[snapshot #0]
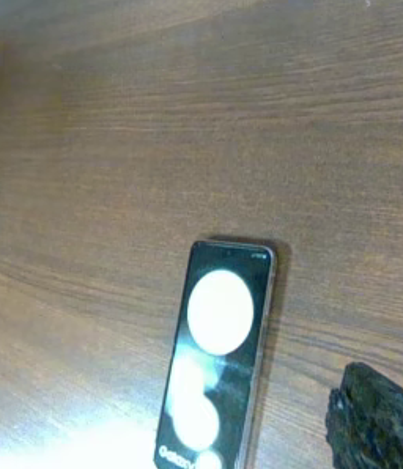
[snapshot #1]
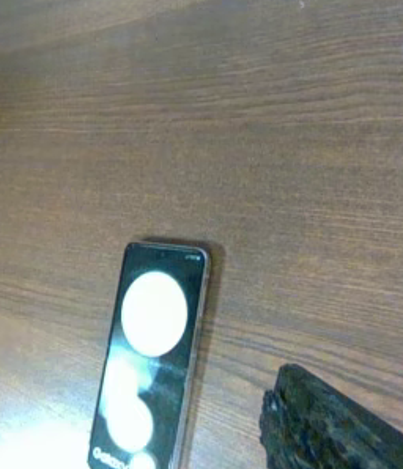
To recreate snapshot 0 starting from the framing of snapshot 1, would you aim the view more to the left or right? Left
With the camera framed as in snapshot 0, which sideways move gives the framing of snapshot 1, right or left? Right
